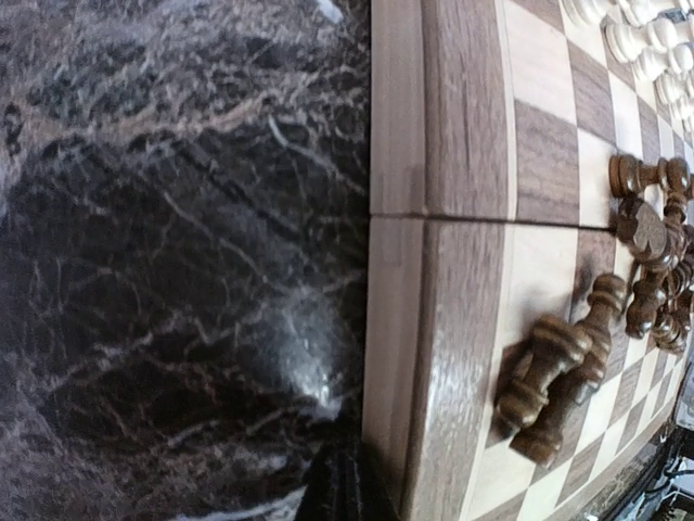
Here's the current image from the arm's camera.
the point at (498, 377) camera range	8.2cm
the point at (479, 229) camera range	7.3cm
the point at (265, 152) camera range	7.9cm
